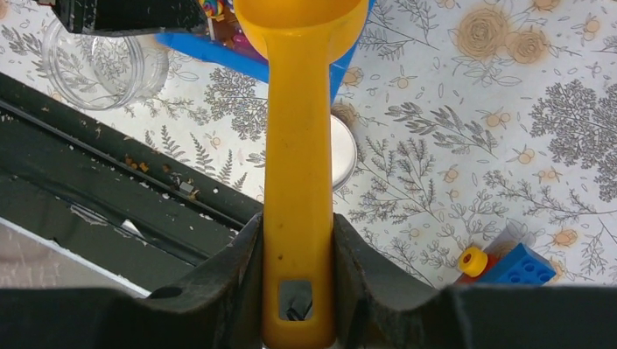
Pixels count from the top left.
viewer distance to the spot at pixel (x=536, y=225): 37.1 cm.
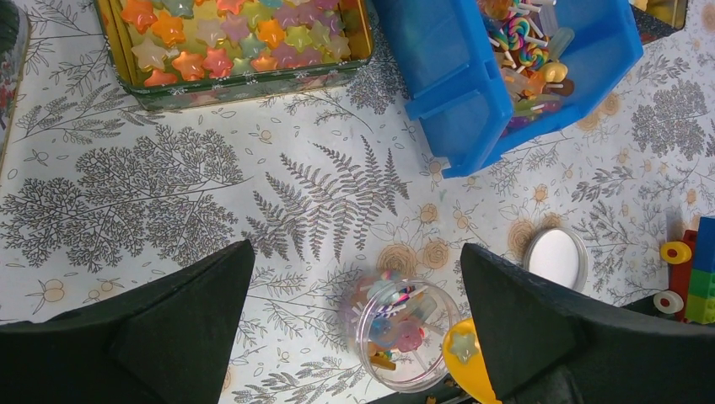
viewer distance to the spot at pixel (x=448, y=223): 34.7 cm.
